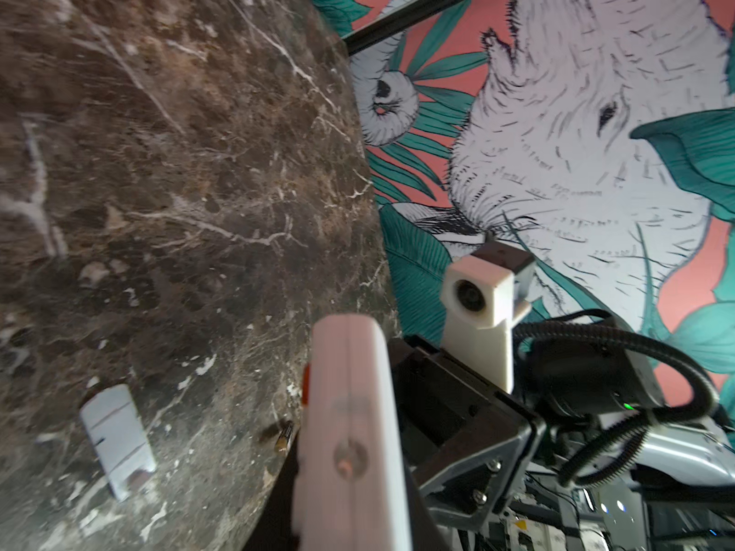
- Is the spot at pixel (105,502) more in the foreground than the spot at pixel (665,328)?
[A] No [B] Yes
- B
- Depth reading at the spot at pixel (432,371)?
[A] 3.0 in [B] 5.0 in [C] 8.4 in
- C
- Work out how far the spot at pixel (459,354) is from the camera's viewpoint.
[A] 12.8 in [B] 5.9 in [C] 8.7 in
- C
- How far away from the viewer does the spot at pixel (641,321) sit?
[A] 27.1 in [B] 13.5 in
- A
